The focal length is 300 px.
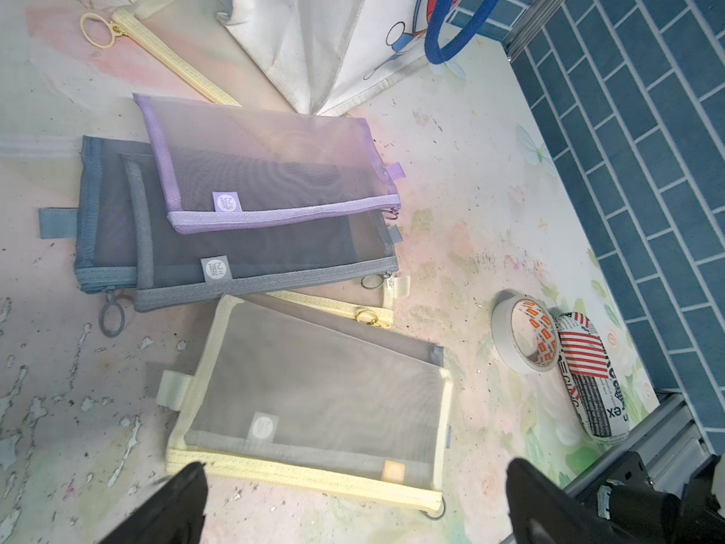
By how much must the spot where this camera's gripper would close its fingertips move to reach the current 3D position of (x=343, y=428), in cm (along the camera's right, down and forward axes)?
(-1.5, 7.3, 16.9)

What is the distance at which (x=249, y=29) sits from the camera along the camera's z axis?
0.34 metres

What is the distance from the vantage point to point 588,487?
0.36 metres

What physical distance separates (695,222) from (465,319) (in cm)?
46.7

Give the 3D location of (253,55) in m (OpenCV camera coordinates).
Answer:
(-0.121, -0.222, 0.348)

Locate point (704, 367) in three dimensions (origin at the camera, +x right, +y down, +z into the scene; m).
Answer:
(0.579, 0.152, 0.518)

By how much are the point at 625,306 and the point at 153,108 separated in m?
0.80

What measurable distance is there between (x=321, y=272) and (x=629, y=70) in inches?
26.94

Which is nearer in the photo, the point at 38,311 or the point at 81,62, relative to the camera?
the point at 38,311

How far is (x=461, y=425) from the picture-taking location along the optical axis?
12.60 inches

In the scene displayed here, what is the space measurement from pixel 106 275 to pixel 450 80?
1.816 ft

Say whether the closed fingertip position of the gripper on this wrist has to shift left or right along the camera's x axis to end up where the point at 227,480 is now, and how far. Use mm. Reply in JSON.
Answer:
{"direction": "left", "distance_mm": 99}

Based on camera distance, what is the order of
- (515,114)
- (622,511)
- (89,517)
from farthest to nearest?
1. (515,114)
2. (622,511)
3. (89,517)

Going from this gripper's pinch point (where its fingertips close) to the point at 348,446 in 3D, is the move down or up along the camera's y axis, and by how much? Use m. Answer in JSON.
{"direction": "down", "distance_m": 0.087}

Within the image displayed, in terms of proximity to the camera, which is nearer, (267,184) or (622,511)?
(267,184)

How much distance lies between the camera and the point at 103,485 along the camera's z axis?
0.18 meters

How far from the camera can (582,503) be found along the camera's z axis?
1.145 feet

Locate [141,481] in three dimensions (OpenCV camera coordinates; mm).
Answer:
(-149, 132, 194)

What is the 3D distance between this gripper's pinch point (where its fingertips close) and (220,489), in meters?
0.18

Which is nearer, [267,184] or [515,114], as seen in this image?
[267,184]

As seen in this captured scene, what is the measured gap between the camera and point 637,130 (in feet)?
1.88

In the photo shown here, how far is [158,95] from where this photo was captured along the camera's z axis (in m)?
0.29

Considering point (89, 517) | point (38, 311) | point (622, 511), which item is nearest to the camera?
point (89, 517)

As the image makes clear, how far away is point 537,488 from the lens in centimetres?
7.5

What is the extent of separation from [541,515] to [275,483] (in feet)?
0.69

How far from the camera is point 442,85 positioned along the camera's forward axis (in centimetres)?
52.1

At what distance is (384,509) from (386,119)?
1.389ft
